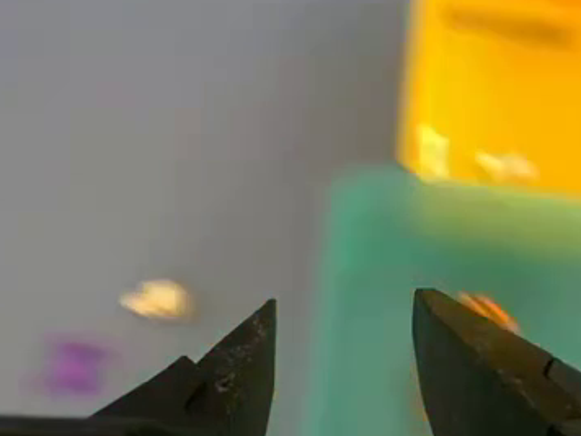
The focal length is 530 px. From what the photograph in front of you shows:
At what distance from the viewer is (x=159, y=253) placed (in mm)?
245

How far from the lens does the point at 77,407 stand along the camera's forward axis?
0.696 feet

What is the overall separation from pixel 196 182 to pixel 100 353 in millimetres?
92

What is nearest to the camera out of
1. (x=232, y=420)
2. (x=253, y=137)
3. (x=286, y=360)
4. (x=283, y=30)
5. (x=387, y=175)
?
(x=232, y=420)

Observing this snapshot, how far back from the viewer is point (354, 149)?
0.910 feet

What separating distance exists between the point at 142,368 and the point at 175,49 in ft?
0.587

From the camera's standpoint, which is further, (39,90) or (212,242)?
(39,90)

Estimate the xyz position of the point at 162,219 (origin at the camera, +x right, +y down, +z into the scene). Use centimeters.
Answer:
(-6.2, 0.1, 25.3)

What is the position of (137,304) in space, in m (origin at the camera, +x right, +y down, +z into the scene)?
(-0.066, 0.037, 0.227)

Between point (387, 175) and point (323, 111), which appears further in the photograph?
point (323, 111)

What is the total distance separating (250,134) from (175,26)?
3.49 inches

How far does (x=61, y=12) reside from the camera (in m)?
0.311

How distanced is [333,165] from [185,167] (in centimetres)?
7.5

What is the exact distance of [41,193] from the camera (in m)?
0.256

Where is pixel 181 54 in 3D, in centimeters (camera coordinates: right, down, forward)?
(-6.2, -9.3, 30.0)

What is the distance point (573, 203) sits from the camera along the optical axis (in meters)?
0.199

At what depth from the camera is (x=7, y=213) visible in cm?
25.0

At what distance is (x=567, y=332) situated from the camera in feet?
0.767

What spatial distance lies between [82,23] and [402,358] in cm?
25.6

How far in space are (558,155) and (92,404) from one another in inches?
10.07

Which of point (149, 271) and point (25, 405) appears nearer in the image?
point (25, 405)

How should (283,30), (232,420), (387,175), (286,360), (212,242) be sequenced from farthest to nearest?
(283,30) > (212,242) > (286,360) > (387,175) > (232,420)

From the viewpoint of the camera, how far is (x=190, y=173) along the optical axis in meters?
0.265
